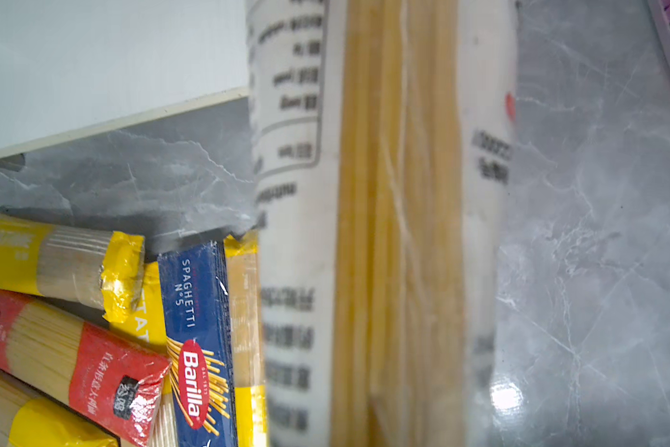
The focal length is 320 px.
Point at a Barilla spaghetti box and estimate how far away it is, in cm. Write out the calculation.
Location: (194, 278)
Edge pixels: (173, 390), (233, 384)
Size in pixels = sqrt((233 - 173)^2 + (390 - 384)^2) = 60 px
True size: about 6.4 cm
Distance = focal length * true size / size in pixels = 320 * 6.4 / 60 = 34.1 cm
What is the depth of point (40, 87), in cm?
36.9
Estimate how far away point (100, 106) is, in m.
0.36
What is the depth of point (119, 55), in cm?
35.9
